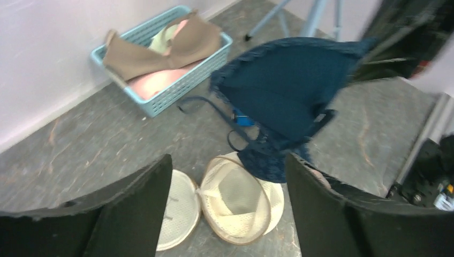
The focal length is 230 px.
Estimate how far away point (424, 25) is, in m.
0.205
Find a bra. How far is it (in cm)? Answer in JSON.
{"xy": [133, 61], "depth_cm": 55.7}
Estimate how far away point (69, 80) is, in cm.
55.6
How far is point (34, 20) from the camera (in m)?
0.429
